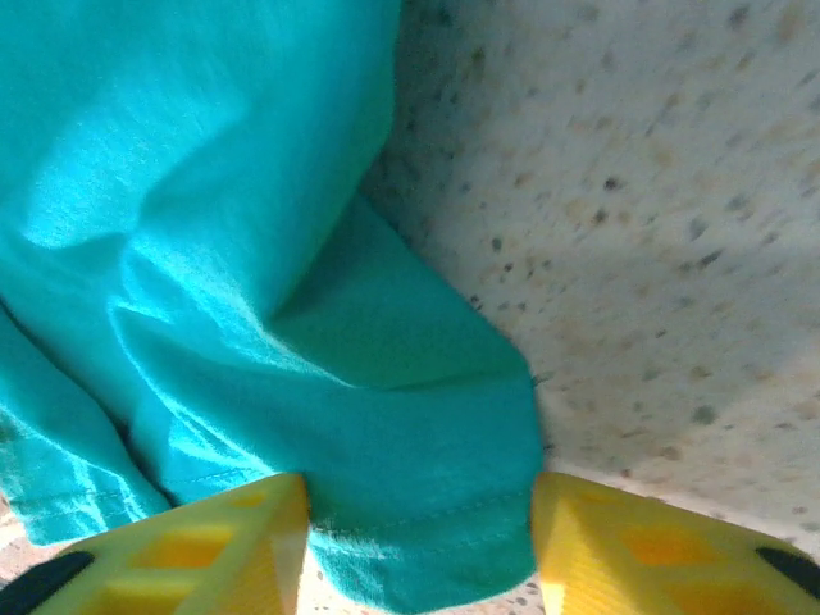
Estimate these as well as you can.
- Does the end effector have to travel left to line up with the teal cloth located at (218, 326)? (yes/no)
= Yes
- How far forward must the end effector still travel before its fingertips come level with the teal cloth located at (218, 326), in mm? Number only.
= 9
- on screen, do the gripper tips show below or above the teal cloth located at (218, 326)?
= Below
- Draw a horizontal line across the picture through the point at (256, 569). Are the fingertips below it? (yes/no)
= No
